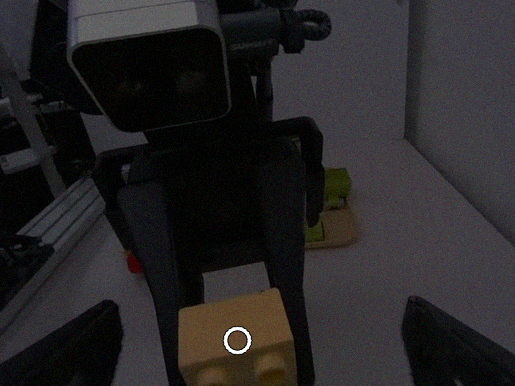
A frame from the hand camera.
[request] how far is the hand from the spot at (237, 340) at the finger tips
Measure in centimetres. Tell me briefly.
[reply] 0.9 centimeters away.
